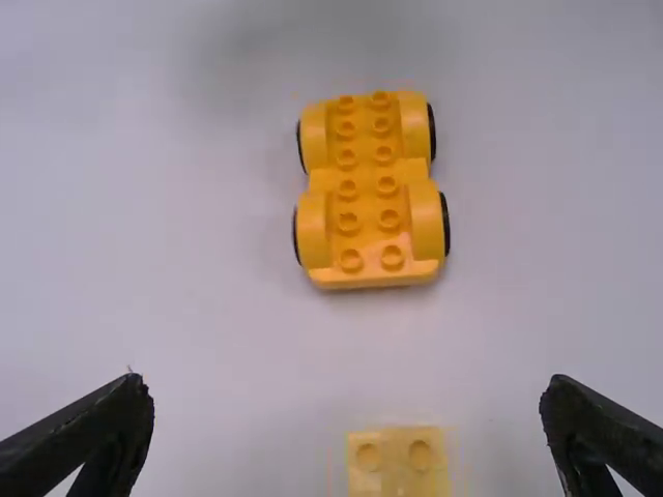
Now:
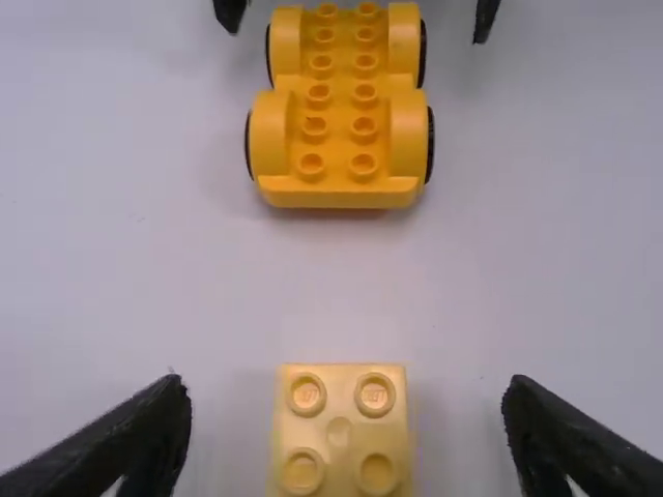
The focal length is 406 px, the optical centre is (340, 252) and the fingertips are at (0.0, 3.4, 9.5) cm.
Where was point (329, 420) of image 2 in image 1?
[388, 476]
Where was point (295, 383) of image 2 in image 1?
[359, 450]
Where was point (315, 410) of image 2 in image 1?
[376, 470]
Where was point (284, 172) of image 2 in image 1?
[328, 265]
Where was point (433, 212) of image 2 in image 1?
[457, 280]
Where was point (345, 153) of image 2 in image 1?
[376, 244]
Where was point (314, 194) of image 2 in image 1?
[355, 281]
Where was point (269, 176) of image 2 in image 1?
[317, 269]
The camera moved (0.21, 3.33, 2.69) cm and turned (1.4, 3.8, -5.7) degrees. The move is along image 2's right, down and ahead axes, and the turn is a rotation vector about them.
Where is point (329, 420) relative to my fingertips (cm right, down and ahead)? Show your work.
Same point in image 1: (388, 476)
Lens distortion: small
With the camera's turn undone = (388, 476) rotated by (-1.4, -3.8, 5.7) degrees = (338, 491)
Shift in y = 491 - 420 = 71 px
Pixels from centre = 491 - 252 = 239 px
Depth = (focal length · move down - pixels from centre · move ahead) / shift = (406 · 3.33 - 239 · 2.69) / 71 = (1351.98 - 642.91) / 71 = 709.07 / 71 = 10.0 cm
Right of the camera = (x - centre x) · depth / focal length = (329 - 340) · 10.0 / 406 = -0.3 cm
Down from the camera = (y - centre y) · depth / focal length = (420 - 252) · 10.0 / 406 = 4.1 cm
From the fingertips = (right, down, depth) - fingertips = (-0.3, 4.1, 10.0) - (0.0, 3.4, 9.5) = (-0.3, 0.7, 0.5) cm
Between the fingers? yes
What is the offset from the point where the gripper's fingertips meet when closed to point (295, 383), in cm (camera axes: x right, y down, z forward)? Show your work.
Same point in image 1: (359, 450)
Lens distortion: small
With the camera's turn undone = (359, 450) rotated by (-1.4, -3.8, 5.7) degrees = (312, 462)
Shift in y = 462 - 383 = 79 px
Pixels from centre = 462 - 252 = 210 px
Depth = (focal length · move down - pixels from centre · move ahead) / shift = (406 · 3.33 - 210 · 2.69) / 79 = (1351.98 - 564.9) / 79 = 787.08 / 79 = 10.0 cm
Right of the camera = (x - centre x) · depth / focal length = (295 - 340) · 10.0 / 406 = -1.1 cm
Down from the camera = (y - centre y) · depth / focal length = (383 - 252) · 10.0 / 406 = 3.2 cm
From the fingertips = (right, down, depth) - fingertips = (-1.1, 3.2, 10.0) - (0.0, 3.4, 9.5) = (-1.1, -0.2, 0.5) cm
Between the fingers? maybe
